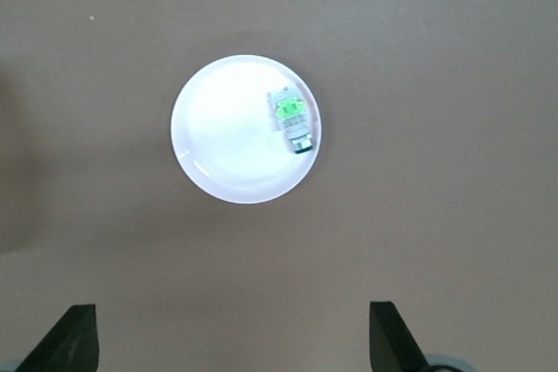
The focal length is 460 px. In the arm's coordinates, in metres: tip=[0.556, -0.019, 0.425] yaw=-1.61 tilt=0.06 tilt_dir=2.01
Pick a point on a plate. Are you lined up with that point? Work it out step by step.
Plate: pixel (235, 150)
Spot straight below the gripper: (269, 142)
Gap right in the picture ≈ -0.042 m
Gap up in the picture ≈ -0.009 m
Picture right, in the arm's axes = (cos(yaw), sin(yaw)) = (cos(-1.61), sin(-1.61)) = (-0.039, -0.999)
Picture up, in the arm's axes = (-sin(yaw), cos(yaw)) = (0.999, -0.039)
Move = gap right × picture right + gap up × picture up = -0.042 × (-0.039, -0.999) + (-0.009) × (0.999, -0.039) = (-0.007, 0.042) m
New position = tip + move = (0.556, -0.019) + (-0.007, 0.042) = (0.549, 0.023) m
Distance to move = √((-0.007)² + 0.042²) = 0.043 m
Lined up (within 0.02 m)? 0.043 ≥ 0.02, so no
